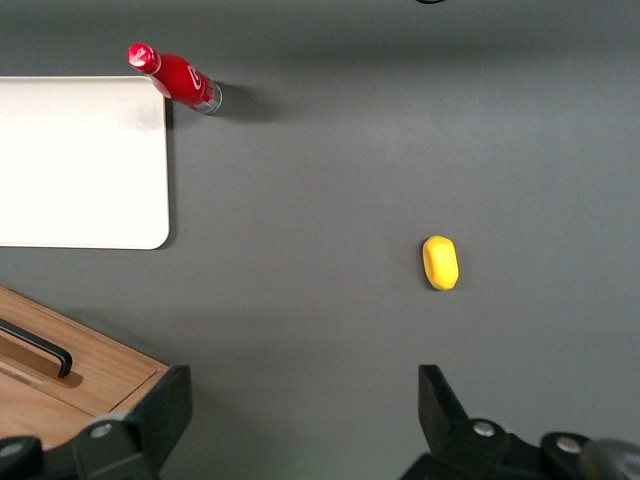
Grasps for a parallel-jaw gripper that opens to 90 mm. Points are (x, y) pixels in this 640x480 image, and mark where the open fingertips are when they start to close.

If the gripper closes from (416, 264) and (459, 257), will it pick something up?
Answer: Yes

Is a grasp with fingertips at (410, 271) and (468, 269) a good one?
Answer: Yes

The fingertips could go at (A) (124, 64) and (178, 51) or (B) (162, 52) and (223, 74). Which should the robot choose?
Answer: A

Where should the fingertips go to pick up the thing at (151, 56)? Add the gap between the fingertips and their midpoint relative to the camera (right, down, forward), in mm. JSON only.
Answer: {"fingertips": [[136, 38], [161, 97]], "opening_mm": 72, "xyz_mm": [-203, -199, 441]}

